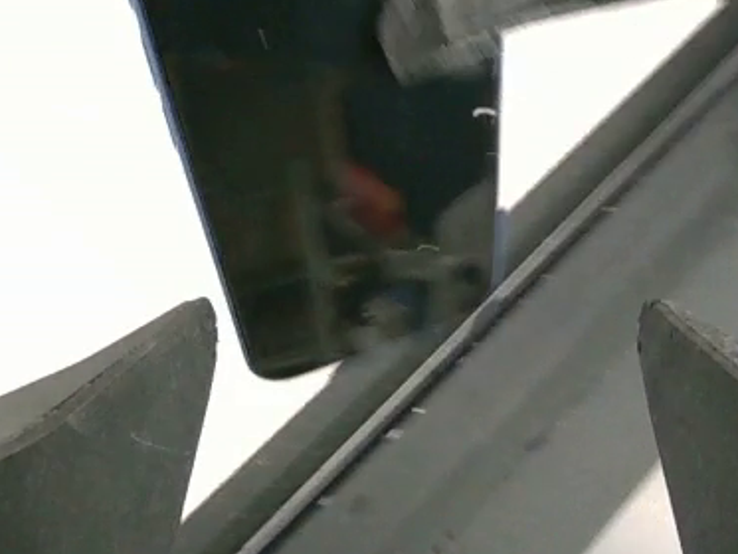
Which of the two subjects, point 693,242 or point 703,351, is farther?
point 693,242

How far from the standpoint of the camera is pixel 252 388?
31.8 centimetres

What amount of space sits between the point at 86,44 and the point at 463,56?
0.17m

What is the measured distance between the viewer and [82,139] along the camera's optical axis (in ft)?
0.92

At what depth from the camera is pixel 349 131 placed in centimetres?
16.6

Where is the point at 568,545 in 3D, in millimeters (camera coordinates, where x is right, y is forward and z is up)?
(101, 390, -134)

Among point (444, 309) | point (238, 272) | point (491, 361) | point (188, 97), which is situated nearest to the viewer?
point (188, 97)

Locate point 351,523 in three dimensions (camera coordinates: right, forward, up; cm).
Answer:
(-0.7, 34.1, -10.5)

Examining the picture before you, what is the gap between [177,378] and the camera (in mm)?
131

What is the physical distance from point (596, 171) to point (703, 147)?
0.235ft

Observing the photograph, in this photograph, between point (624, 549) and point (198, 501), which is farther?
point (624, 549)

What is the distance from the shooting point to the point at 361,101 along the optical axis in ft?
0.53

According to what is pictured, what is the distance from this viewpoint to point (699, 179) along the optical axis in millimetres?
397

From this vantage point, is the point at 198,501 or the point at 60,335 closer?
the point at 60,335

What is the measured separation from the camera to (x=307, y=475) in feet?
1.09

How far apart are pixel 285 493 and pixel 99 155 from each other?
0.506 ft

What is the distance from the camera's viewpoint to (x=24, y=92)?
0.27 meters

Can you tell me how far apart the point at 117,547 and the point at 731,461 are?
8.3 cm

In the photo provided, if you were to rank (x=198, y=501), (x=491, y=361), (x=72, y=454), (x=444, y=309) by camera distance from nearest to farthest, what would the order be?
(x=72, y=454) < (x=444, y=309) < (x=198, y=501) < (x=491, y=361)

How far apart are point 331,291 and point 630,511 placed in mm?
287

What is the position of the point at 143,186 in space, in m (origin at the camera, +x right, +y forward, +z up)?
(-0.082, 0.290, 0.033)

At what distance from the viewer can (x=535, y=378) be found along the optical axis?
1.212 ft

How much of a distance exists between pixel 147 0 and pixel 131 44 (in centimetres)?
15.5
